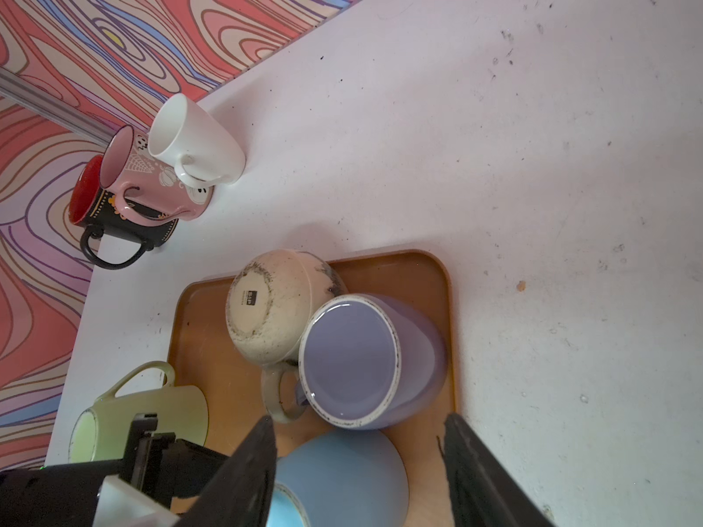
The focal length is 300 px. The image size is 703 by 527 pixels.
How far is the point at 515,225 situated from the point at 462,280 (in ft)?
0.192

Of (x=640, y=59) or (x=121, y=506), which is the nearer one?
(x=121, y=506)

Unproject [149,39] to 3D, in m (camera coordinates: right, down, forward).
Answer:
(-0.348, -0.362, 0.515)

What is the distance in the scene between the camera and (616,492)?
0.568 feet

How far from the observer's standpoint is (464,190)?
26.4cm

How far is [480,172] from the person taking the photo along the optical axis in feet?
0.854

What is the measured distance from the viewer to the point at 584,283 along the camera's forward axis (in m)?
0.204

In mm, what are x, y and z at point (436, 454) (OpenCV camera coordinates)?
(65, 136, 225)

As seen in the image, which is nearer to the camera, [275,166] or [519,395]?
[519,395]

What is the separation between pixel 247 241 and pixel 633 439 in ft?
1.343

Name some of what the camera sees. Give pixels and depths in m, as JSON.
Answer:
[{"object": "blue mug", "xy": [342, 470], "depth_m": 0.195}, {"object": "cream mug", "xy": [264, 309], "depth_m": 0.235}, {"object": "purple mug", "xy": [351, 360], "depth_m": 0.188}]

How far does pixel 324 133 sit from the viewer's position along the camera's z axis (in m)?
0.375

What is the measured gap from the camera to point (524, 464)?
7.79 inches

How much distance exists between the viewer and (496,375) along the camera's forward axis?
0.218 metres

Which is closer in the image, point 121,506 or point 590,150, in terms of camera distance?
point 121,506

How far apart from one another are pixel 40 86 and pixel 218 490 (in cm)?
91.9

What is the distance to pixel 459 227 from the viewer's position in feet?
0.849

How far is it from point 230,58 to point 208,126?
0.238 m
